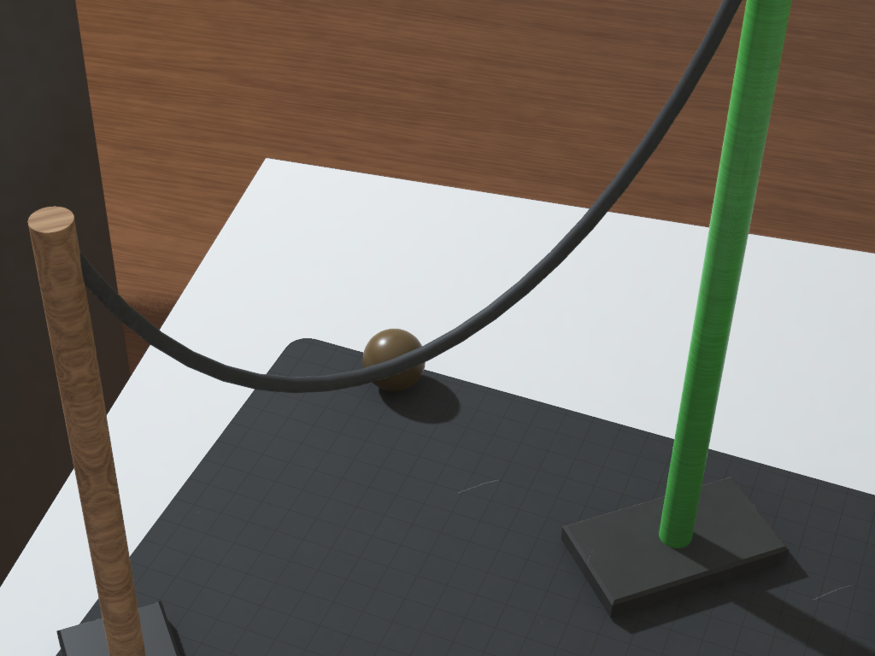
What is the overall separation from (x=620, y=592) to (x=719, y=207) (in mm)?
251

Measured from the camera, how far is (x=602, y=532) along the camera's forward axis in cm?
91.5

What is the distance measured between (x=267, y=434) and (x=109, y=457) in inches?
12.07

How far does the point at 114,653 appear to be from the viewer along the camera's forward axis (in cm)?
77.5

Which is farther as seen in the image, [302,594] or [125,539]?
[302,594]

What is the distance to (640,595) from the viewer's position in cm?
88.0

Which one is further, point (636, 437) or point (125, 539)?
point (636, 437)

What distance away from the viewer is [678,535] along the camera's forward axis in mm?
899

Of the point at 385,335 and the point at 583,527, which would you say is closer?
the point at 583,527

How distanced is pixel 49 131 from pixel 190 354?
59.5cm

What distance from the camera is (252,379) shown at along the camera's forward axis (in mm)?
702

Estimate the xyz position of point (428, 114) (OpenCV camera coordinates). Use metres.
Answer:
(-0.015, -0.356, 2.518)

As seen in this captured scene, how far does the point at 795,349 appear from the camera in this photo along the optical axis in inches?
42.40

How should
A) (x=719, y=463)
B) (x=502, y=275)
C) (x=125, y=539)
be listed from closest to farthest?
(x=125, y=539) < (x=719, y=463) < (x=502, y=275)

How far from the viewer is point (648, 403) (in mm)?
1030

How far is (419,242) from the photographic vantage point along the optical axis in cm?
116.8

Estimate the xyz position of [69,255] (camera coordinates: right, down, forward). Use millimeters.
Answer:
(-150, -29, 616)

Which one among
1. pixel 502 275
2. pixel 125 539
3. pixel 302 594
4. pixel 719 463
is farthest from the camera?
pixel 502 275

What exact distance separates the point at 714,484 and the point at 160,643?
13.94 inches

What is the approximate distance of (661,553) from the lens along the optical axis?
35.55 inches

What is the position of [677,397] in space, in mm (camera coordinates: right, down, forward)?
(164, 48, 1035)

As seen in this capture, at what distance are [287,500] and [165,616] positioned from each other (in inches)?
4.81

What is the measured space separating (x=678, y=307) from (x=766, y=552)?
0.839ft
